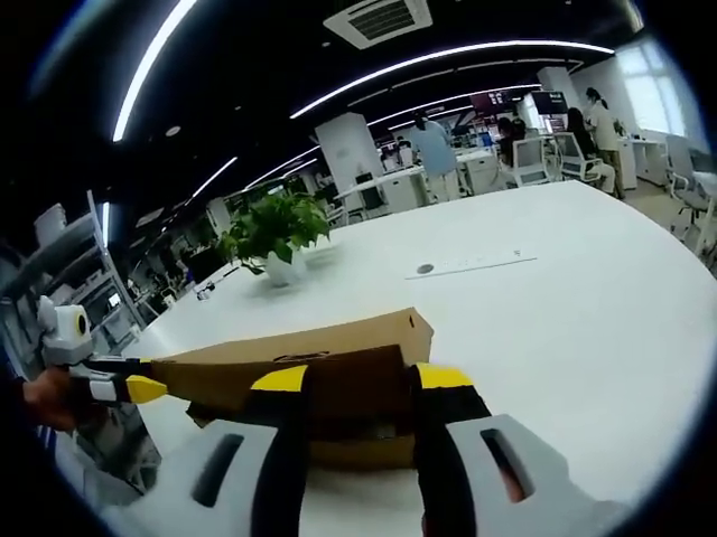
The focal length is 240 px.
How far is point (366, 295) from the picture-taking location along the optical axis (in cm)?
50.9

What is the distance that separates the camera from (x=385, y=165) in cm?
553.5

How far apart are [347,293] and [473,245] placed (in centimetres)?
32.7

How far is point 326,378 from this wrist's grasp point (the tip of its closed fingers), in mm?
33

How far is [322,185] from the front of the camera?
19.130ft

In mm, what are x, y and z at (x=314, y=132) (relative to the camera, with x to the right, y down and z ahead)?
(-1174, -3411, 5359)

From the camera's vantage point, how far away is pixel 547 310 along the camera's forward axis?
0.263 m

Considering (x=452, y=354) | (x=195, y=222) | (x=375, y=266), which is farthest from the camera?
(x=195, y=222)

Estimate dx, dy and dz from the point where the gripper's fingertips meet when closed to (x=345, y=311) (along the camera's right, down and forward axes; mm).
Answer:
(-41, 43, 356)

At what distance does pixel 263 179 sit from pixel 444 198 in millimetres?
4766

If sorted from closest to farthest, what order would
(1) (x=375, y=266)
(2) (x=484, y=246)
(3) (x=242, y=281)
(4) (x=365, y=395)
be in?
(4) (x=365, y=395)
(2) (x=484, y=246)
(1) (x=375, y=266)
(3) (x=242, y=281)

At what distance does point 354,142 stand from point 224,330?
18.207 feet

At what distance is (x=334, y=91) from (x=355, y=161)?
84.03 inches

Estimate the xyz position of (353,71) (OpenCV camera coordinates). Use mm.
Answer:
(-105, -3255, 2990)

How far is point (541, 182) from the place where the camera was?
180.2cm

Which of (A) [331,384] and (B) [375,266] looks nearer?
(A) [331,384]

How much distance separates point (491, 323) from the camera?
29.9cm

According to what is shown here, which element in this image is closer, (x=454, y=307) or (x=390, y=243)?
(x=454, y=307)

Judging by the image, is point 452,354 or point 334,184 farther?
point 334,184

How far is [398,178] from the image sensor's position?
3.004 metres

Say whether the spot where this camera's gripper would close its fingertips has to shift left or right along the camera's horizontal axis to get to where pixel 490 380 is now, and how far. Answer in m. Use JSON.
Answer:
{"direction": "right", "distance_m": 0.141}

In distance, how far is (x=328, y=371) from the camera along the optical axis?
111 millimetres

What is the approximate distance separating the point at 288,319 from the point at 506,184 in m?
2.706

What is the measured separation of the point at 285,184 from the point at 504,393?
6.215 m

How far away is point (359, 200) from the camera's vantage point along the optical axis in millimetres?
4521

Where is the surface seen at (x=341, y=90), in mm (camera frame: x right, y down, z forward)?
(-323, -3036, 3289)

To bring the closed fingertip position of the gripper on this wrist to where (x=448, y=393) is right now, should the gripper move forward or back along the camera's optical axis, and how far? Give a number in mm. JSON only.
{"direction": "back", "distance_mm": 46}
